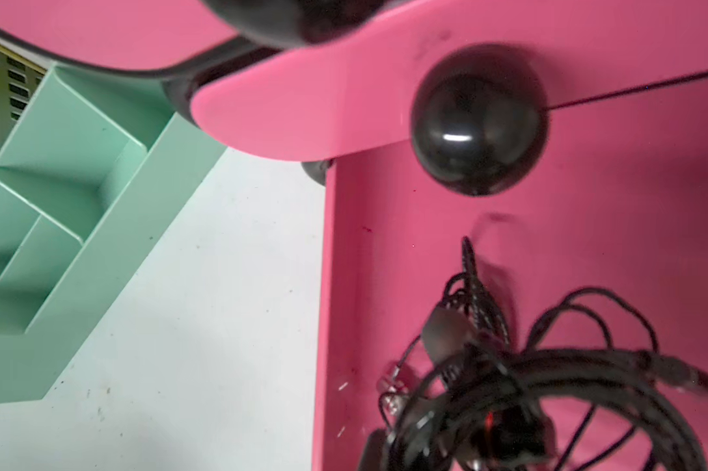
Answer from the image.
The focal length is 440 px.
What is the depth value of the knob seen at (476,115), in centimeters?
8.9 centimeters.
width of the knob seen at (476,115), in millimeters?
29 millimeters.
